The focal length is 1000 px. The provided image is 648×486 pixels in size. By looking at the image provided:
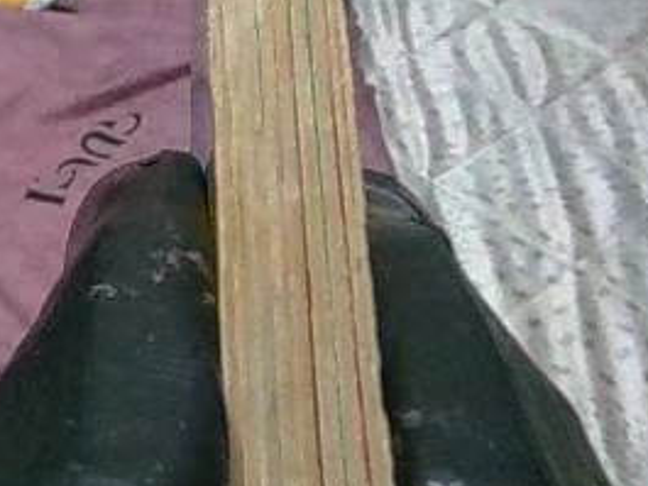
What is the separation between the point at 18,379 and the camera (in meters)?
0.067

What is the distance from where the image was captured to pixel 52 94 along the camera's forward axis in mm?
593

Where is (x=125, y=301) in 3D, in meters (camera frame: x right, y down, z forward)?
(-0.014, 0.004, 0.069)

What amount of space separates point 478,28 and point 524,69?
0.055 metres

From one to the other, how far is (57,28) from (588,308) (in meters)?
0.372

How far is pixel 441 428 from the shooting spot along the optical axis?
0.066 meters

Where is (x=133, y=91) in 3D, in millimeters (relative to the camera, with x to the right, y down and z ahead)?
(-118, -93, 602)

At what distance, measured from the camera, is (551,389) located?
75 millimetres

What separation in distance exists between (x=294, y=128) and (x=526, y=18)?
0.701m

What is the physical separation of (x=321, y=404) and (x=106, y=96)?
1.824ft

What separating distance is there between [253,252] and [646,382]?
0.480 meters

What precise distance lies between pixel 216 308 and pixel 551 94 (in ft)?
2.083

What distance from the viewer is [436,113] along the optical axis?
653 millimetres

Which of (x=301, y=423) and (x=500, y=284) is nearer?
(x=301, y=423)

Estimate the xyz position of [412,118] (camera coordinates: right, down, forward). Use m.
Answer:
(0.055, -0.080, 0.647)

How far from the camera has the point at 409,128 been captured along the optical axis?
0.640 metres

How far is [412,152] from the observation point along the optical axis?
623 mm

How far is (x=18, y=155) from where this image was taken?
0.552 meters

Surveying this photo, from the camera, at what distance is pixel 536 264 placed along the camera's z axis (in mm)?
565
